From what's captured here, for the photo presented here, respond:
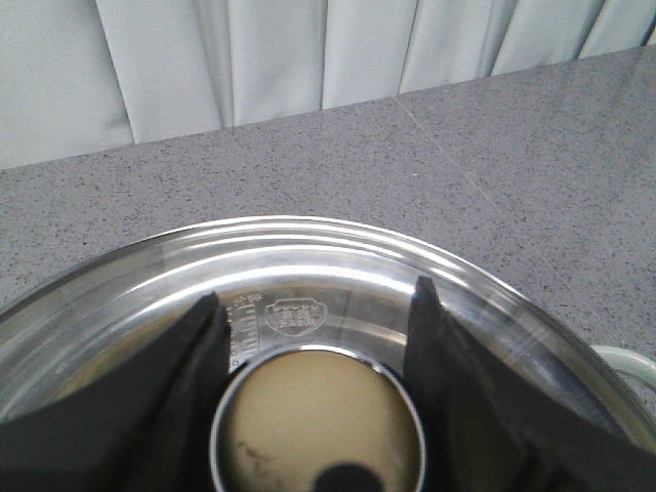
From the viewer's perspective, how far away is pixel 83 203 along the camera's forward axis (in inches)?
16.27

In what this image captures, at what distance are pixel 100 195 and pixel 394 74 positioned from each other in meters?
0.317

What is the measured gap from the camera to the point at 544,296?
373 millimetres

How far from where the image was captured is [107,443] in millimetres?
64

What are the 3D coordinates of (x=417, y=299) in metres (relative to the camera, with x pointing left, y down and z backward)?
(-0.022, 0.019, -0.125)

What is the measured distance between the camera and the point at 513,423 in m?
0.074

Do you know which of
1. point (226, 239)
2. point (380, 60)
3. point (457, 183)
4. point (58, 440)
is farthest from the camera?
point (380, 60)

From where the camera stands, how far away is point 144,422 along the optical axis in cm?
7.1

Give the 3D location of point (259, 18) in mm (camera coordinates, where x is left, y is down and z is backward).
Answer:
(60, -177, -437)

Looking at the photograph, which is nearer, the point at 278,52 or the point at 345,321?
the point at 345,321

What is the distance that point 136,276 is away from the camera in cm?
19.0

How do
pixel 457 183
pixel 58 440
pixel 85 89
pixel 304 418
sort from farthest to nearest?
pixel 457 183
pixel 85 89
pixel 304 418
pixel 58 440

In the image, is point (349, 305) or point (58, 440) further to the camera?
point (349, 305)

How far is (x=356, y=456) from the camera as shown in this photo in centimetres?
9.0

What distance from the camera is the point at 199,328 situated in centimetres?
10.0

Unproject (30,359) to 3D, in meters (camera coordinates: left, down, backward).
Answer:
(0.098, 0.045, -0.166)

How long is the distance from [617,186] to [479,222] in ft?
0.495

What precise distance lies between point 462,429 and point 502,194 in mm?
391

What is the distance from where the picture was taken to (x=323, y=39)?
0.490 metres

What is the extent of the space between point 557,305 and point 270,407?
1.067 feet

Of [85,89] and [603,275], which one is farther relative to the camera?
[85,89]

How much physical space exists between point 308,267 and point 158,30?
0.284 meters

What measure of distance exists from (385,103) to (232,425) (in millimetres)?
492
